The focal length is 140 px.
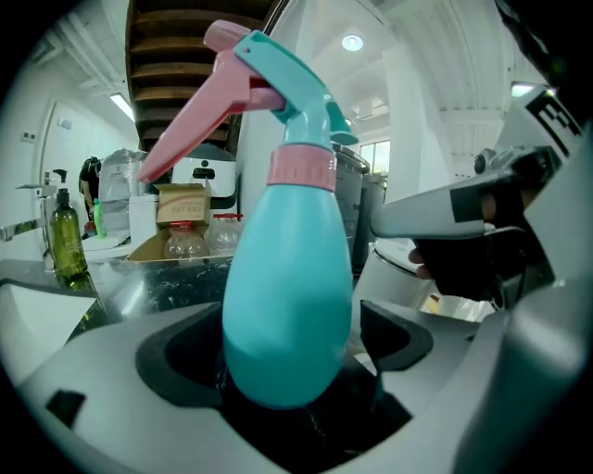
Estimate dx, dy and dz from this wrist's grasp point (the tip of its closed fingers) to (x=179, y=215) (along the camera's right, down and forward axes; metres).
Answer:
(-0.705, -0.175, 0.572)

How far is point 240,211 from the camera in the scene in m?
1.364

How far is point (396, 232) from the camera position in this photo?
0.278 ft

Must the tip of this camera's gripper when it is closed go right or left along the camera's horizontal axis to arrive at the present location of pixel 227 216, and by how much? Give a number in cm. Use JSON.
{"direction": "left", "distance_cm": 43.2}

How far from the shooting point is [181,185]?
673 millimetres

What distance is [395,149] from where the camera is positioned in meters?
0.797

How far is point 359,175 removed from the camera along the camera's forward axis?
89.3 centimetres

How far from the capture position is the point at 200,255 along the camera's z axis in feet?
2.277

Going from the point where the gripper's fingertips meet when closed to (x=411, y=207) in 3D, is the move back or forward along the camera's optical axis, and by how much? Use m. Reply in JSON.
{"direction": "back", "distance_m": 0.038}

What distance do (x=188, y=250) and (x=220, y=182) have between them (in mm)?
588

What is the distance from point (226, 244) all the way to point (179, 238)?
0.883 ft

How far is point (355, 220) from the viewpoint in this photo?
97.4 centimetres

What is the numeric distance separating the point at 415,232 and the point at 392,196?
104.2 cm

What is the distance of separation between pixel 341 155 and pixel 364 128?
698.6cm

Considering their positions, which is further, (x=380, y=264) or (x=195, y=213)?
(x=195, y=213)

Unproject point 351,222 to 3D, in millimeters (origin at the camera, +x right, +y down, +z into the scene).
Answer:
(387, -92, 940)

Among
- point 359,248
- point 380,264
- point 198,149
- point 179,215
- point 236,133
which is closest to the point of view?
point 380,264

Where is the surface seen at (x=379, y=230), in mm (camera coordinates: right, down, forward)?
(63, -4, 97)

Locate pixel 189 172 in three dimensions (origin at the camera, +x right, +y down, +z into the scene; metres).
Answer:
(-0.785, -0.464, 0.823)

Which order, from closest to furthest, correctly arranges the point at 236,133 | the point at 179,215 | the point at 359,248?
the point at 179,215, the point at 359,248, the point at 236,133

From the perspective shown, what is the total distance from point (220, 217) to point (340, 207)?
725mm

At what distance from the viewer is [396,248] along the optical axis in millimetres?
233

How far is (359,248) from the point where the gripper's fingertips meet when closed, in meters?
1.292

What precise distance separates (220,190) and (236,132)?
154.4 centimetres

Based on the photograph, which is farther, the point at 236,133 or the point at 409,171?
the point at 236,133

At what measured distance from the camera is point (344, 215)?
86.5cm

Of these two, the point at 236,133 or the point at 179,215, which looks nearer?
the point at 179,215
